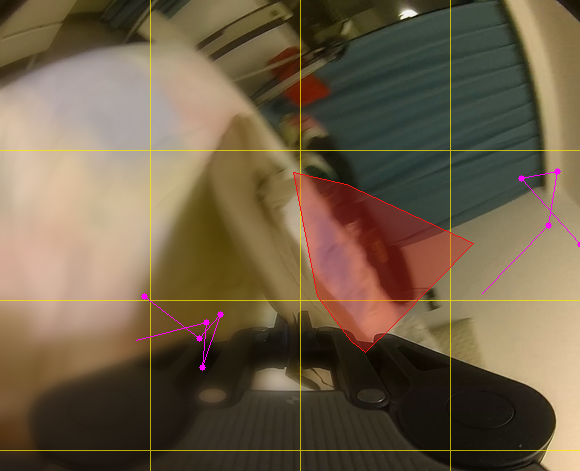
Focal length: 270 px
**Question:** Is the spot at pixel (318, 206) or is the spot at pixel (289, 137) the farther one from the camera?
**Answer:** The spot at pixel (289, 137), by depth.

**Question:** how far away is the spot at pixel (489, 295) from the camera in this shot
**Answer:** Its depth is about 1.52m.

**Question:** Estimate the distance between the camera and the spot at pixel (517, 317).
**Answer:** The camera is 1.27m from the spot at pixel (517, 317).

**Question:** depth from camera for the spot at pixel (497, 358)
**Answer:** 1.21m.

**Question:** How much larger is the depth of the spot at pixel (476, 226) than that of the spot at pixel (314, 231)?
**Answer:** by 1.12m

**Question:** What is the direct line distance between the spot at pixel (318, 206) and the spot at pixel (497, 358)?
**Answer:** It comes to 1.48m.

